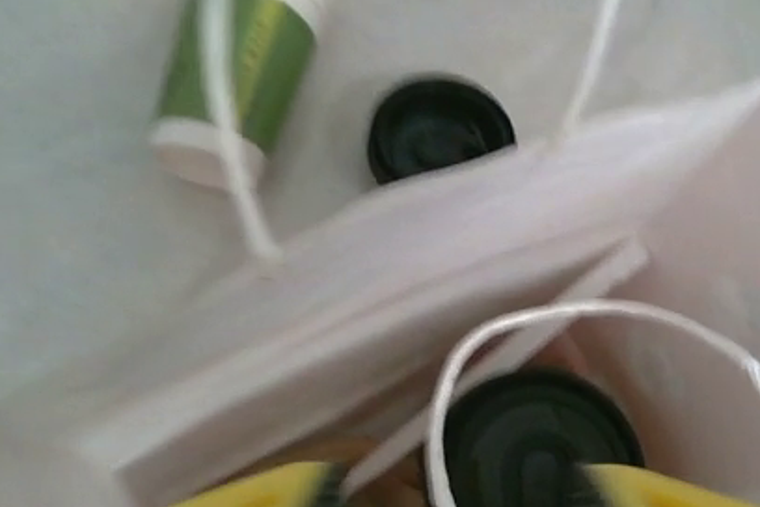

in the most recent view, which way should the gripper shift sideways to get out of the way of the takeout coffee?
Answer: left
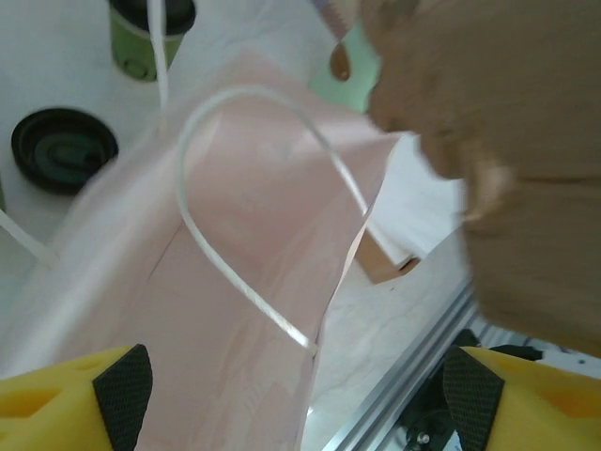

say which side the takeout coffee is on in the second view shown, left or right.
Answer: left
